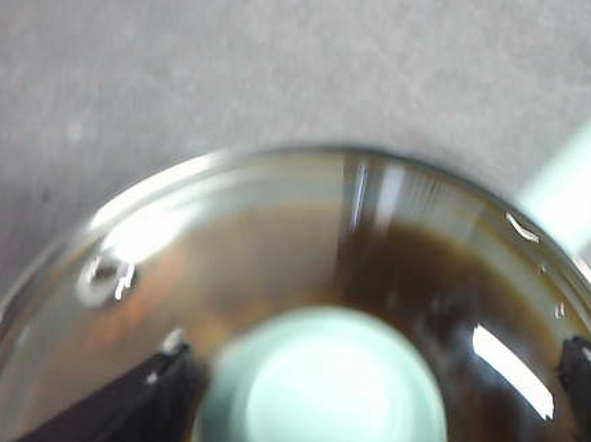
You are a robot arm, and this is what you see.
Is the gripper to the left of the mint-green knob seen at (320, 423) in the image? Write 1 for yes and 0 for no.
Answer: 0
